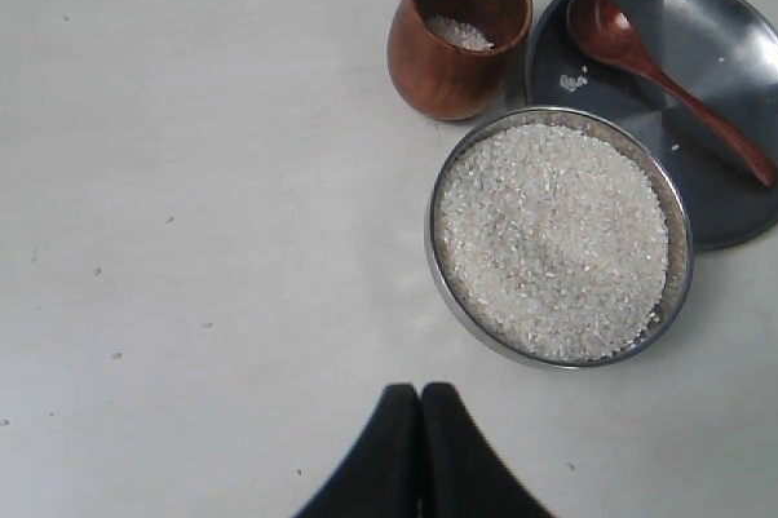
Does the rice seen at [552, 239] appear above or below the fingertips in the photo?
In the photo, the rice seen at [552, 239] is above the fingertips.
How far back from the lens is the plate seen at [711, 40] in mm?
Seen from the camera, the plate seen at [711, 40] lies at a depth of 444 millimeters.
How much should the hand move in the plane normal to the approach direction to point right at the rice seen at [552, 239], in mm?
Aligning the claw with the rice seen at [552, 239] in the gripper's frame takes 71 millimeters right and 32 millimeters down.
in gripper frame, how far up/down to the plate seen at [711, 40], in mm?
The TCP, moving up or down in the gripper's own frame to center on the plate seen at [711, 40], needs to go 60 millimeters up.
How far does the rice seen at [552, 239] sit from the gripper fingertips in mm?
From the fingertips, the distance to the rice seen at [552, 239] comes to 226 millimeters.
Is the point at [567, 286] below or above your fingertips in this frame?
The point at [567, 286] appears above the fingertips in the frame.
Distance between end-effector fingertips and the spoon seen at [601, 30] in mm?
Measured from the fingertips, the spoon seen at [601, 30] is 373 millimeters away.
